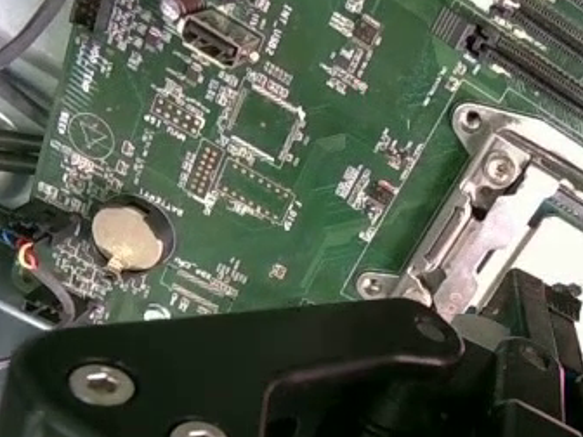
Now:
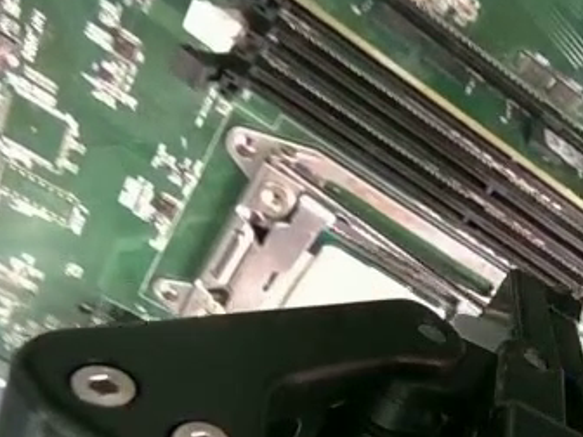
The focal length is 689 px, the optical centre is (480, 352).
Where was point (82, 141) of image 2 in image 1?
[308, 132]
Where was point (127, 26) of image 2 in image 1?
[370, 12]
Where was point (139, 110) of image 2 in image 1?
[369, 94]
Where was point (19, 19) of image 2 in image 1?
[268, 15]
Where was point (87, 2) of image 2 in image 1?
out of view
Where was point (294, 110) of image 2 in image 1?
[528, 76]
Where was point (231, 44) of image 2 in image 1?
[493, 1]
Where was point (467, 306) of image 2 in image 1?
out of view
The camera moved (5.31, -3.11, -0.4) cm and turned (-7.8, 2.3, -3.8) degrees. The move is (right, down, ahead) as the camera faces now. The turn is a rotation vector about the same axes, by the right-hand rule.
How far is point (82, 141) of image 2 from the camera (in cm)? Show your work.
Same point in image 1: (308, 132)
Lens distortion: small
Without the rotation = (308, 132) rotated by (7.8, -2.3, 3.8) degrees = (287, 7)
Parallax in x = 287 − 82 = 205 px
Pixels from centre = 287 − 480 = -193 px
Depth = (focal length × move right − pixels from centre × move ahead) ÷ parallax = (689 × 5.31 − (-193) × (-0.4)) ÷ 205 = (3658.59 − 77.2) ÷ 205 = 3581.39 ÷ 205 = 17.5 cm
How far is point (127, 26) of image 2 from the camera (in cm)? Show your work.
Same point in image 1: (370, 12)
Lens distortion: small
Without the rotation = (370, 12) rotated by (7.8, -2.3, 3.8) degrees = (359, -125)
Parallax in x = 359 − 127 = 232 px
Pixels from centre = 359 − 480 = -121 px
Depth = (focal length × move right − pixels from centre × move ahead) ÷ parallax = (689 × 5.31 − (-121) × (-0.4)) ÷ 232 = (3658.59 − 48.4) ÷ 232 = 3610.19 ÷ 232 = 15.6 cm
